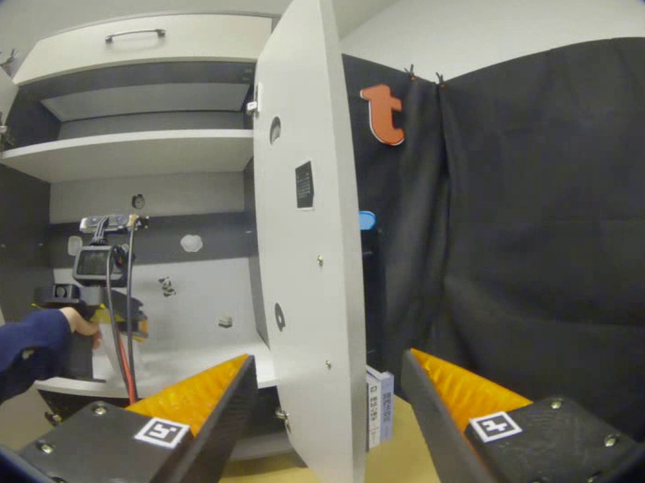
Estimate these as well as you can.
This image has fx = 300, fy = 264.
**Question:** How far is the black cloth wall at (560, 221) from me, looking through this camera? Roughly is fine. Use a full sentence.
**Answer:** In camera coordinates, the black cloth wall at (560, 221) has a depth of 27 inches.

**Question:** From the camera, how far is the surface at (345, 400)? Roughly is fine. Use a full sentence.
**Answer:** Measured from the camera, the surface at (345, 400) is 8 inches away.

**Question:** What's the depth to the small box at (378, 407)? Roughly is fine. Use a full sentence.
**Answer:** The estimated depth of the small box at (378, 407) from the camera is 22 inches.

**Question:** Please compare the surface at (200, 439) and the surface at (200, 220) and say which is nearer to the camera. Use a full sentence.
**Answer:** When the surface at (200, 439) and the surface at (200, 220) are compared by distance to the camera, the closer is the surface at (200, 439).

